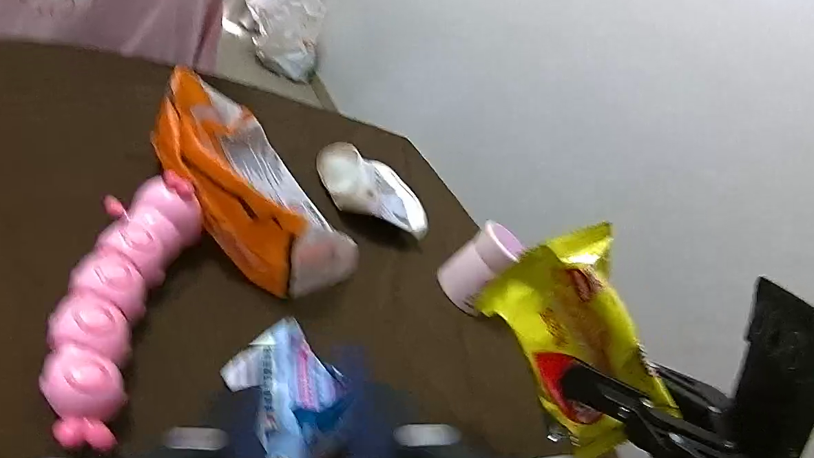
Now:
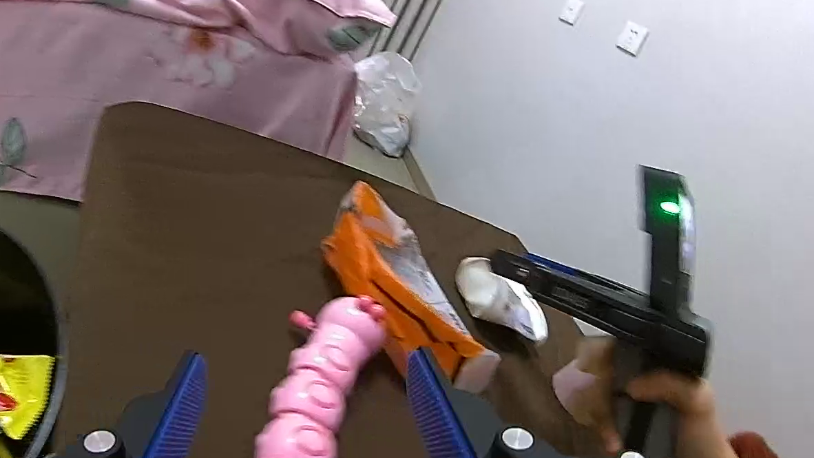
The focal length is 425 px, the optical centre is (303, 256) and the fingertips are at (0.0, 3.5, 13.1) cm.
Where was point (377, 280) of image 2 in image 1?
[191, 160]
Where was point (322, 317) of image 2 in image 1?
[131, 200]
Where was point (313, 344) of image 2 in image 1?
[117, 225]
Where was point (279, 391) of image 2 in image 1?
[76, 272]
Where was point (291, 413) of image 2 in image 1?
[81, 292]
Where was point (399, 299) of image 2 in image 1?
[216, 177]
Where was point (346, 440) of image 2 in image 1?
[160, 327]
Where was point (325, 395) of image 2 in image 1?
[119, 274]
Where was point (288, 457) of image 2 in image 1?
[71, 337]
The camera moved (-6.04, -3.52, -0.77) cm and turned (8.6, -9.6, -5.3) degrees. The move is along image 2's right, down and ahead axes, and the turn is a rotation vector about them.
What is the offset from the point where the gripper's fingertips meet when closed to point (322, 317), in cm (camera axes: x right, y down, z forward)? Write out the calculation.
In image 1: (131, 200)
Lens distortion: too large to triangulate
Depth ≈ 22.5 cm
Right of the camera = (x - centre x) × depth / focal length = (322 - 303) × 22.5 / 425 = 1.0 cm
Down from the camera = (y - centre y) × depth / focal length = (317 - 256) × 22.5 / 425 = 3.2 cm
Offset = (right, down, depth) - fingertips = (1.0, 3.2, 22.5) - (0.0, 3.5, 13.1) = (1.0, -0.3, 9.4) cm
Would closing now pinch that exact spot? no
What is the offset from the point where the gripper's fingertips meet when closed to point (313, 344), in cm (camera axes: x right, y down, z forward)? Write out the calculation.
In image 1: (117, 225)
Lens distortion: too large to triangulate
Depth ≈ 20.8 cm
Right of the camera = (x - centre x) × depth / focal length = (313 - 303) × 20.8 / 425 = 0.5 cm
Down from the camera = (y - centre y) × depth / focal length = (344 - 256) × 20.8 / 425 = 4.3 cm
Offset = (right, down, depth) - fingertips = (0.5, 4.3, 20.8) - (0.0, 3.5, 13.1) = (0.5, 0.8, 7.7) cm
Would closing now pinch that exact spot? no
